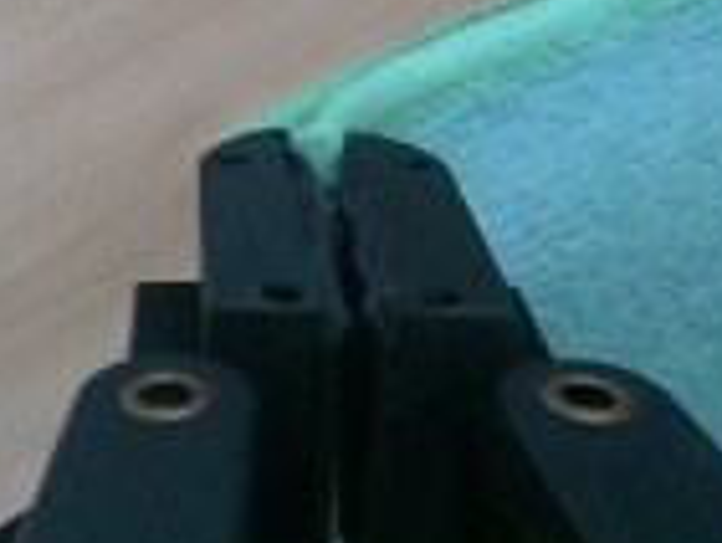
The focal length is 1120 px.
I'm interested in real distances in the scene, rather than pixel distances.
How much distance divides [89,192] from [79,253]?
0.062 feet

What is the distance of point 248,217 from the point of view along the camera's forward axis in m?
0.096

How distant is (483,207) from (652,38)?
0.097 feet

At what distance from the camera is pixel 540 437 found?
2.83 inches

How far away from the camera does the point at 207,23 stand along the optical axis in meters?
0.300

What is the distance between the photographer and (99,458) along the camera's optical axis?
0.068 m

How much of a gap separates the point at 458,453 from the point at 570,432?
0.045 feet

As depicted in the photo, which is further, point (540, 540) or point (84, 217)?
point (84, 217)

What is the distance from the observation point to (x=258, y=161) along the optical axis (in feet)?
0.348

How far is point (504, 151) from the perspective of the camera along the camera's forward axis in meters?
0.120

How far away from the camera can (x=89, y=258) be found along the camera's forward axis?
0.244m

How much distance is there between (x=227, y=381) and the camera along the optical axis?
0.253 feet

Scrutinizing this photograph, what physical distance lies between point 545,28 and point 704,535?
2.80 inches

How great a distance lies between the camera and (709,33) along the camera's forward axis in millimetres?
132

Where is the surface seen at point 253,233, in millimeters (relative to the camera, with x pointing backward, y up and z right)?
(-93, 3, -9)

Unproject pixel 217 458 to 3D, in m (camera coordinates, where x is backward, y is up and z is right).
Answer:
(-0.069, -0.012, -0.009)

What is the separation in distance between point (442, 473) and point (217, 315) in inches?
0.82

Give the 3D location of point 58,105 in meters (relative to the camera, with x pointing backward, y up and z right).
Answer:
(-0.273, 0.042, -0.076)

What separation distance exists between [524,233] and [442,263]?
3.6 centimetres
